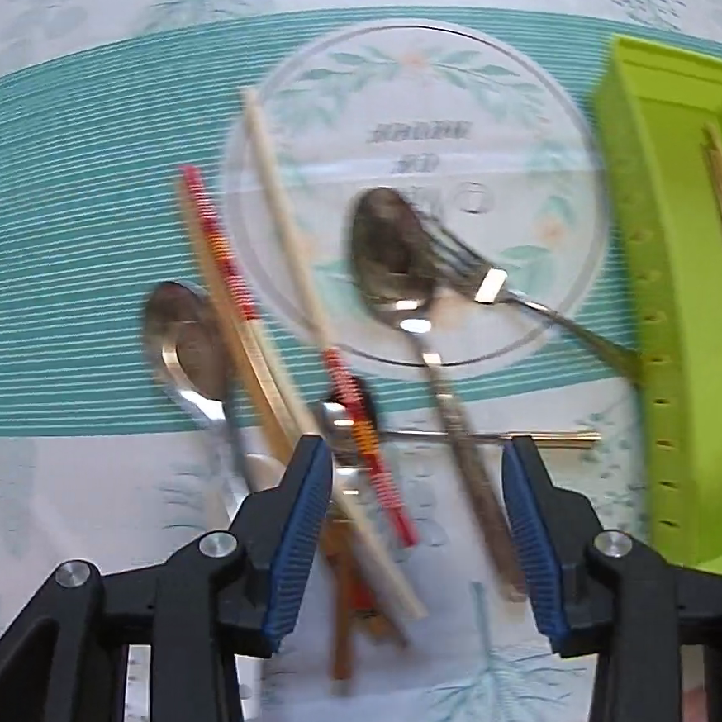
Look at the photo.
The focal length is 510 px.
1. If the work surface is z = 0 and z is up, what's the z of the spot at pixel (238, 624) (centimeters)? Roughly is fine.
16 cm
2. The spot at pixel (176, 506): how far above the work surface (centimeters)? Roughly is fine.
0 cm
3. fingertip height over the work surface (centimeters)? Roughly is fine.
10 cm
